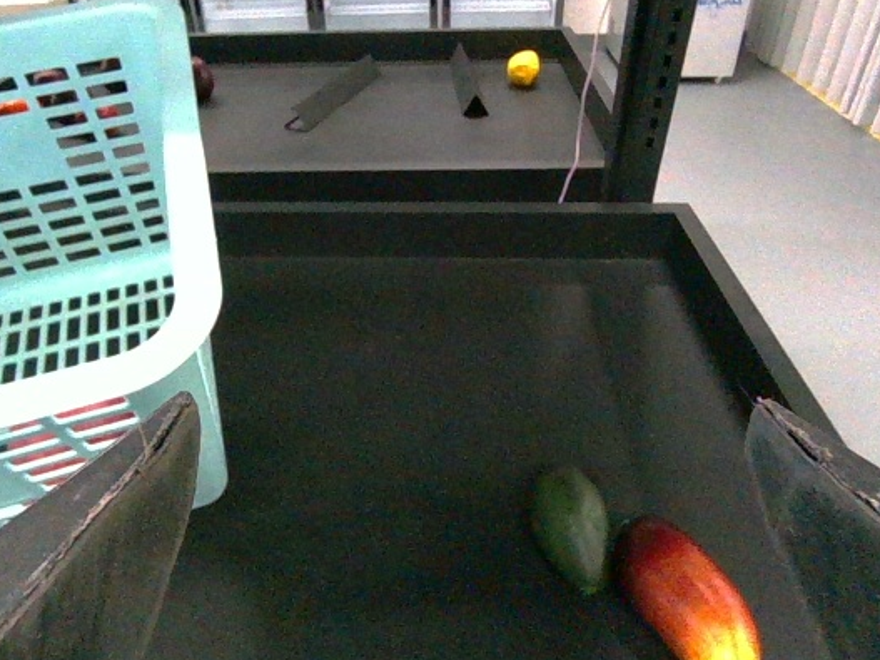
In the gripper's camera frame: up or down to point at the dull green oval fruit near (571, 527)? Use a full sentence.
For the jaws to point directly at the dull green oval fruit near (571, 527), the camera frame direction is down.
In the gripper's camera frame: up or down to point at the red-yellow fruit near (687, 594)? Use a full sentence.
For the jaws to point directly at the red-yellow fruit near (687, 594), the camera frame direction is down.
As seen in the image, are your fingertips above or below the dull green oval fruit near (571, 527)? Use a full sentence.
In the image, the fingertips are above the dull green oval fruit near (571, 527).
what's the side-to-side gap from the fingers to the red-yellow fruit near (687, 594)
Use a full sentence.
The TCP must translate sideways to align with the red-yellow fruit near (687, 594), by 167 mm to the right.
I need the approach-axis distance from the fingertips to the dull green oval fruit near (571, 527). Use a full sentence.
In the pointing direction, the distance still to close between the jaws and the dull green oval fruit near (571, 527) is 249 mm.
